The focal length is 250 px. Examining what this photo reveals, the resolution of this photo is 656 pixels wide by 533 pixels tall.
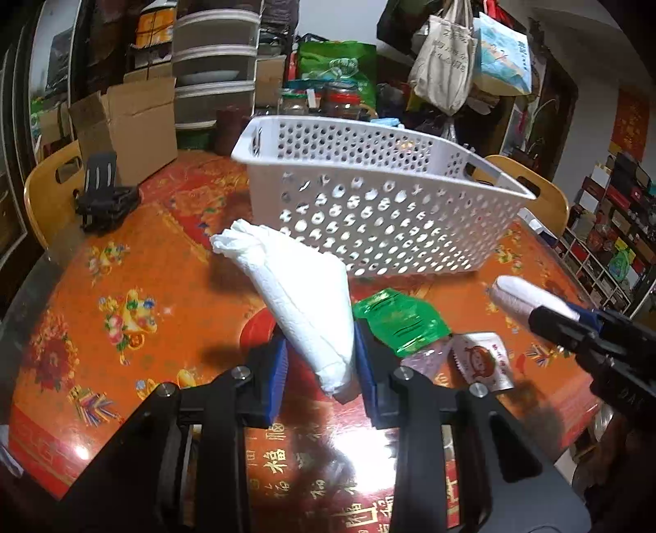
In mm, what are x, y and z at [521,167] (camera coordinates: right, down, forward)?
(776, -361, 693)

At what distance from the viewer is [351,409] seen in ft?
0.533

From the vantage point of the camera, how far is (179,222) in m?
0.320

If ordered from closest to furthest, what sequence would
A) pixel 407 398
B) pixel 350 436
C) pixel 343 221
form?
pixel 407 398
pixel 350 436
pixel 343 221

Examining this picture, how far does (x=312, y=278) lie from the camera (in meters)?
0.100

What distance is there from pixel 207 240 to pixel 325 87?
0.665 meters

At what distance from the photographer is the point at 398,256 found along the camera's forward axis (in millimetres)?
242

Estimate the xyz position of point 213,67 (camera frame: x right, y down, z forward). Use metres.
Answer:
(-0.303, -0.550, 0.514)

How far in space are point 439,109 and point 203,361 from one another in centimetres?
122.4

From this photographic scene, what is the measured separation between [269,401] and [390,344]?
0.469 feet

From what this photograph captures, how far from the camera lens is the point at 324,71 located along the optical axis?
1020 mm

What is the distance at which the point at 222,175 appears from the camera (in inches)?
18.10

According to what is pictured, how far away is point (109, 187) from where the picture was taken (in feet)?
0.893

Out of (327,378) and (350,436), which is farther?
(350,436)

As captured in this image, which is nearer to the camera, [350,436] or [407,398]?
[407,398]

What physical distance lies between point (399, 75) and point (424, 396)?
5.524 feet

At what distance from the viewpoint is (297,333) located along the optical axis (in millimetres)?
90

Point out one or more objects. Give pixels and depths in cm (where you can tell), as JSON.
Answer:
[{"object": "folded white paper towel", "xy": [304, 295], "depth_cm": 9.4}, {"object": "clear bag", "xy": [422, 361]}, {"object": "white perforated basket", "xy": [381, 213], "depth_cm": 19.3}, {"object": "black stand", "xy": [107, 193], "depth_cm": 26.6}, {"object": "green packet", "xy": [398, 320], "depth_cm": 20.8}, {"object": "small printed sachet", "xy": [484, 361], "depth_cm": 18.1}]
